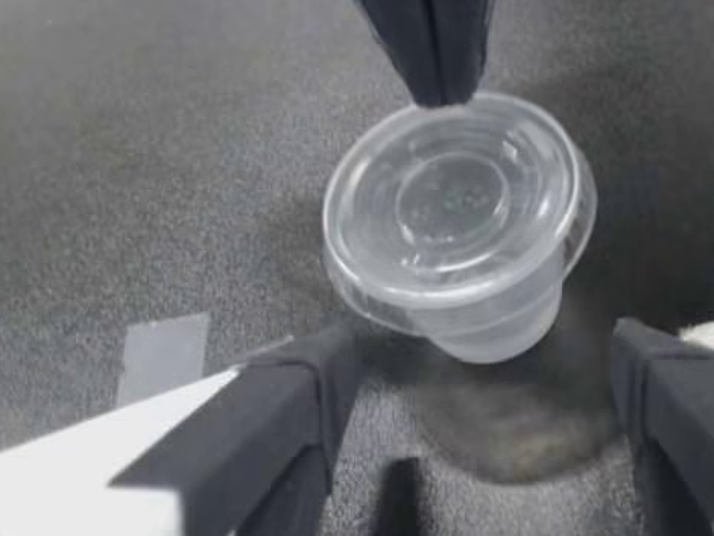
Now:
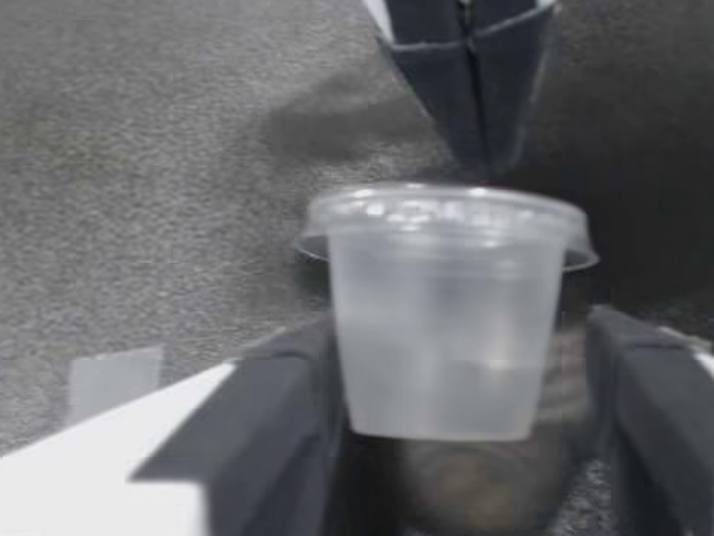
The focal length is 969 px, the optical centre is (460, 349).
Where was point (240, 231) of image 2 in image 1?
[281, 217]
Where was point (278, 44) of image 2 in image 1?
[318, 62]
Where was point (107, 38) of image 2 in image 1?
[166, 60]
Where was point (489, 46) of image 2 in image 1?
moved
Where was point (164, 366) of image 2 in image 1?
[211, 332]
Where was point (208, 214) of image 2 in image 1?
[253, 203]
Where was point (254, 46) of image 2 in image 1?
[296, 64]
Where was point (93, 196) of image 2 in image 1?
[150, 190]
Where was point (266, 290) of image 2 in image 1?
[303, 265]
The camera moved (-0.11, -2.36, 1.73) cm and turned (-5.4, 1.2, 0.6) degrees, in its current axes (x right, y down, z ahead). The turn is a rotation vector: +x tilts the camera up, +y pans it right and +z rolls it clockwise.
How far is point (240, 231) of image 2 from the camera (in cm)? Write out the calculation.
Same point in image 1: (281, 217)
Lens distortion: small
Without the rotation = (281, 217) rotated by (5.4, -1.2, -0.6) degrees = (255, 124)
Parallax in y = 124 − 231 = -107 px
Pixels from centre = 124 − 349 = -225 px
Depth = (focal length × move down − pixels from centre × move ahead) ÷ parallax = (969 × (-2.36) − (-225) × 1.73) ÷ (-107) = (-2286.84 − (-389.25)) ÷ (-107) = -1897.59 ÷ (-107) = 17.7 cm
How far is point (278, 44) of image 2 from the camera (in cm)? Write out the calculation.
Same point in image 1: (318, 62)
Lens distortion: small
Without the rotation = (318, 62) rotated by (5.4, -1.2, -0.6) degrees = (288, -40)
Parallax in y = -40 − 44 = -84 px
Pixels from centre = -40 − 349 = -389 px
Depth = (focal length × move down − pixels from centre × move ahead) ÷ parallax = (969 × (-2.36) − (-389) × 1.73) ÷ (-84) = (-2286.84 − (-672.97)) ÷ (-84) = -1613.87 ÷ (-84) = 19.2 cm
